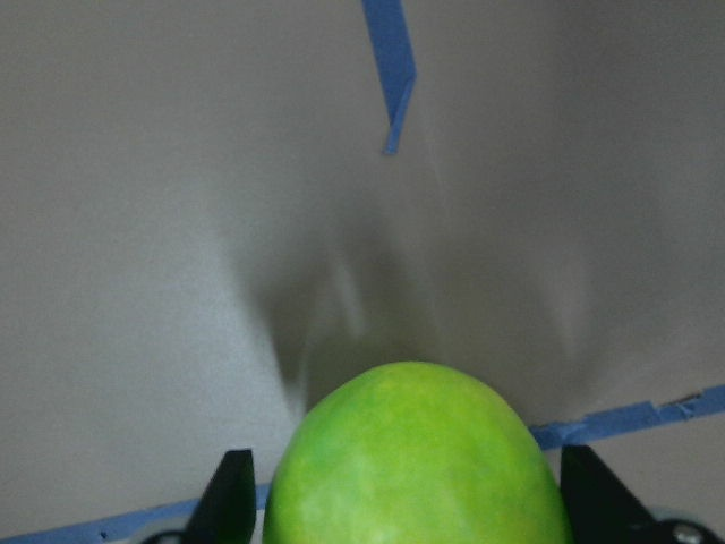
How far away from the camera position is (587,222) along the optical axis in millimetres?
149

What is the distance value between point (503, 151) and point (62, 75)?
0.400ft

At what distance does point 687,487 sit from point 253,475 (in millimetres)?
140

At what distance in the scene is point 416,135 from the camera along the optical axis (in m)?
0.14

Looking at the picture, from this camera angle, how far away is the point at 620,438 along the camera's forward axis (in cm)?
16.8

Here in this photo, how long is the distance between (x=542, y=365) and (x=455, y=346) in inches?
1.07

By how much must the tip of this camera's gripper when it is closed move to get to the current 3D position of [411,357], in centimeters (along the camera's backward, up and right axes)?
(-0.2, 3.1, 0.3)

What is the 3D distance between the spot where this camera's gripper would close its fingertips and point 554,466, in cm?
5.1

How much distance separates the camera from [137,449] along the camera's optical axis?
0.17m

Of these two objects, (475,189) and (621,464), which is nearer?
(475,189)

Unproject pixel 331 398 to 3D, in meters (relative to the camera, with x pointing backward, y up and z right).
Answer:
(-0.145, -0.035, -0.009)

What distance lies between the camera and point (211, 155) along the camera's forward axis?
148 mm

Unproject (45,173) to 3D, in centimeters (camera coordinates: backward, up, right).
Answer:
(-15.0, 2.8, -9.1)

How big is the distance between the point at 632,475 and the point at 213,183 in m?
0.16

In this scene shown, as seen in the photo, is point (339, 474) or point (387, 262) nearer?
point (339, 474)

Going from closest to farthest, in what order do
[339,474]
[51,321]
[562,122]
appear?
1. [339,474]
2. [562,122]
3. [51,321]

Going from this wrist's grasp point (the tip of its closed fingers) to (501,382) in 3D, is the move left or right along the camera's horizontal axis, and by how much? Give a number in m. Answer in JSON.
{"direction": "right", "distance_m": 0.031}

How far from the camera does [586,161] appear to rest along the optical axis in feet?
0.47

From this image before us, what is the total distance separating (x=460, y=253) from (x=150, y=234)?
91 millimetres

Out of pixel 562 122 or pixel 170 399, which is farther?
pixel 170 399

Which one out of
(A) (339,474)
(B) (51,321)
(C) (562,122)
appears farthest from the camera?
(B) (51,321)

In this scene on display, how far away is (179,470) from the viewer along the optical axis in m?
0.18

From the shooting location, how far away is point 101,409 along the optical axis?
0.17 m

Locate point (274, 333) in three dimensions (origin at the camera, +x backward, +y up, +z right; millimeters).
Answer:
(-162, -19, -28)

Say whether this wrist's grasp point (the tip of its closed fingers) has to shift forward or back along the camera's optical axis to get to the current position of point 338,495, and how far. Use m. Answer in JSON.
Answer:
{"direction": "back", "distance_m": 0.044}

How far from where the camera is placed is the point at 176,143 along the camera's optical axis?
147 mm

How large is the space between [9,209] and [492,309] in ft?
0.48
